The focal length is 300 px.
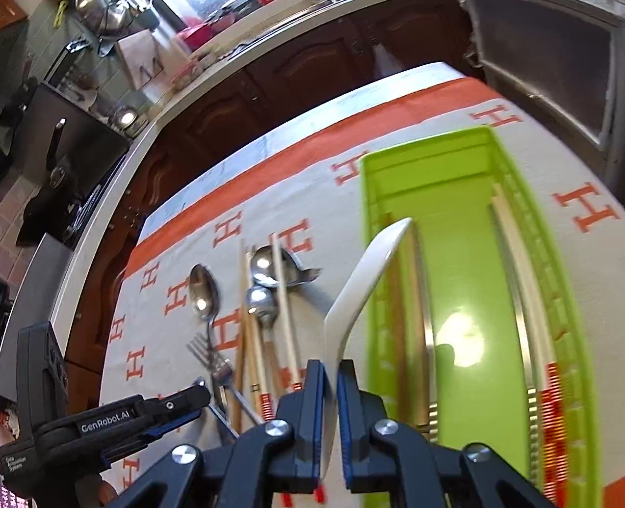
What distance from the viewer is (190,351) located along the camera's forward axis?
28.8 centimetres

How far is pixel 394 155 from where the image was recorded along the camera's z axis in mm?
236

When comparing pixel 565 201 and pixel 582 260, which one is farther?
pixel 565 201

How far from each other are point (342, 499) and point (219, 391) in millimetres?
143

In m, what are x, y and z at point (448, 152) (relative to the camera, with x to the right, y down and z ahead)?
(0.112, -0.088, 0.223)

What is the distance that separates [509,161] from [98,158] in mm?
1124

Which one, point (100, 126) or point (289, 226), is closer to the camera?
point (289, 226)

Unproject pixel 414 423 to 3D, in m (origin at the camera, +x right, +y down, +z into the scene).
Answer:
(0.059, 0.098, 0.147)

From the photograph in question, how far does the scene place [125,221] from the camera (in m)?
0.642

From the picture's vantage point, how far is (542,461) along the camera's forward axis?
0.316ft

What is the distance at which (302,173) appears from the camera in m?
0.359

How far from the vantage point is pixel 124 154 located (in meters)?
0.829

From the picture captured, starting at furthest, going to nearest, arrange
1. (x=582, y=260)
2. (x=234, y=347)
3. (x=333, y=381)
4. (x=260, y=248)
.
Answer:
(x=260, y=248) → (x=234, y=347) → (x=582, y=260) → (x=333, y=381)

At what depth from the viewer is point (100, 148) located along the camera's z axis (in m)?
0.788

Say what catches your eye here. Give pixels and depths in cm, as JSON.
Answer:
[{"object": "green tray", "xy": [465, 266], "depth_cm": 19.3}, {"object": "white ceramic spoon", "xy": [366, 271], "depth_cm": 10.5}]

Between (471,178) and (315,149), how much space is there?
0.210 m

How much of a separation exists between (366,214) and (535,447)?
0.607 feet

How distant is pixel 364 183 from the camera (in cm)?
22.5
